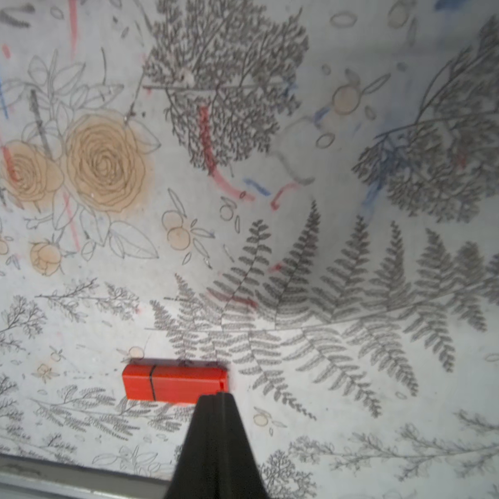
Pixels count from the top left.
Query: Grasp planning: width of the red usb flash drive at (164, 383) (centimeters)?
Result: 1.8 centimeters
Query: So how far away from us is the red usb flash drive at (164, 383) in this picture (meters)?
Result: 0.144 meters
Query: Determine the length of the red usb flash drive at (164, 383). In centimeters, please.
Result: 5.5 centimeters
